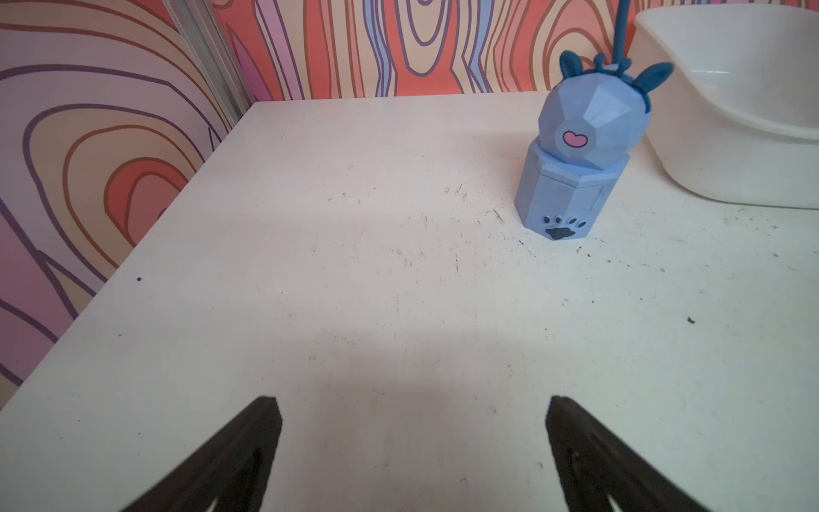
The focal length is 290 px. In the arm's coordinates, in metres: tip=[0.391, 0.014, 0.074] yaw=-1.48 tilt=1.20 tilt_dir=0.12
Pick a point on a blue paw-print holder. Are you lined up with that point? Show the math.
Blue paw-print holder: at (595, 114)
Going straight down, the gripper lands at: (420, 451)
Gap right in the image ≈ 0.103 m
Gap up in the image ≈ 0.130 m
Image right, in the arm's axes = (cos(yaw), sin(yaw)) = (cos(-1.48), sin(-1.48)) = (0.091, -0.996)
Image up, in the arm's axes = (-sin(yaw), cos(yaw)) = (0.996, 0.091)
Move = gap right × image right + gap up × image up = 0.103 × (0.091, -0.996) + 0.130 × (0.996, 0.091) = (0.139, -0.091) m
New position = tip + move = (0.391, 0.014) + (0.139, -0.091) = (0.530, -0.077) m
Length of the move = √(0.139² + (-0.091)²) = 0.166 m
Lined up (within 0.02 m)? 0.166 ≥ 0.02, so no
